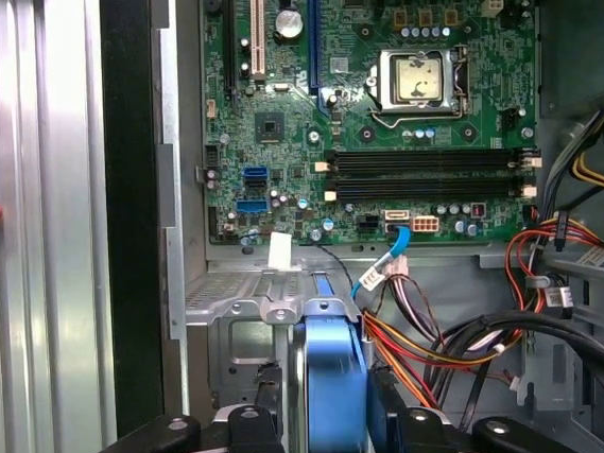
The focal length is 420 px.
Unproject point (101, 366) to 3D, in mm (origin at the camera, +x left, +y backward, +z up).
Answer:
(165, -340, -115)

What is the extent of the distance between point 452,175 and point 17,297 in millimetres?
361

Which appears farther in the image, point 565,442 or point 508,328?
point 565,442

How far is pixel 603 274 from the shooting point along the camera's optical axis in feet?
0.809

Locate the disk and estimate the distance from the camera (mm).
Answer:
(333, 389), 148 mm

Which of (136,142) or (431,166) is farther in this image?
(431,166)

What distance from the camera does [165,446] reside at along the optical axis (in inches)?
3.65

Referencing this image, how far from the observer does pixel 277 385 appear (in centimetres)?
13.2

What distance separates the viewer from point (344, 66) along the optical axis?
31.7 cm

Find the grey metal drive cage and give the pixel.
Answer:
(239, 317)

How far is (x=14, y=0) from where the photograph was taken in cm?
32.6

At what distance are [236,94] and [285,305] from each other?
18.8 cm

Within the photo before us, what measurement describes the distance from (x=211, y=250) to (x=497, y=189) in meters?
0.222

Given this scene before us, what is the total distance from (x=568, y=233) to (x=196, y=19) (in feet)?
1.001

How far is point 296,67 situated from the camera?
316 millimetres

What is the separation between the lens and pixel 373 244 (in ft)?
1.088

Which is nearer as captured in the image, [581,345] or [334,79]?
[581,345]

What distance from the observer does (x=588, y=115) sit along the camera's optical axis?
1.042 ft

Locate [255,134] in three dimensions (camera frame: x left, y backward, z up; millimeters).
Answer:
(35, -316, 70)
